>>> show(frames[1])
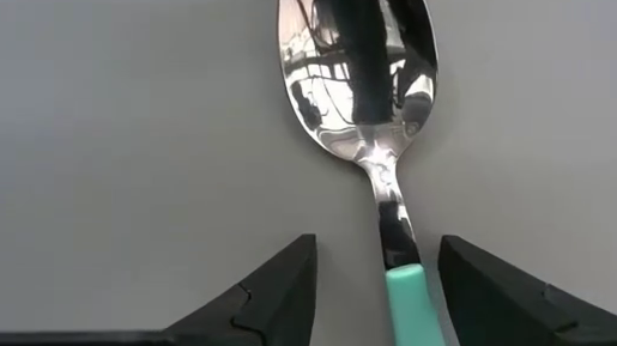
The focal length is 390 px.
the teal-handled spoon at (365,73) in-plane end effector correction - left: 0.5 cm, then up: 4.8 cm
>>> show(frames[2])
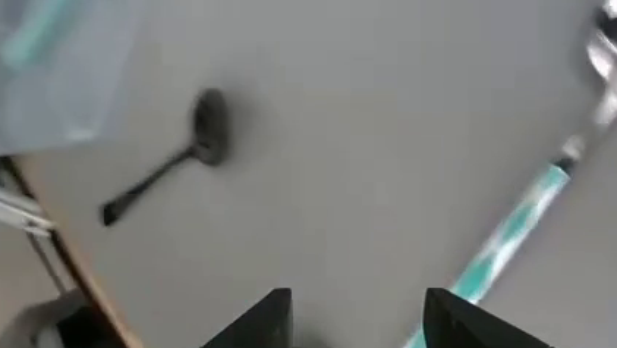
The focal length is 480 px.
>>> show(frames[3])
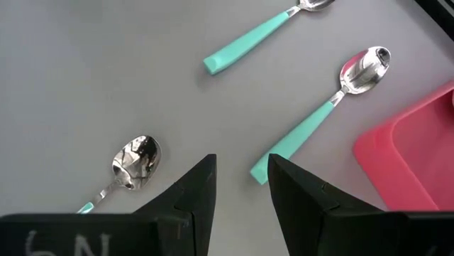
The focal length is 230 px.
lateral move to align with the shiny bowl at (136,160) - left: 9.3 cm
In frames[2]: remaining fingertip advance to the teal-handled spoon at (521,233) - 6.8 cm
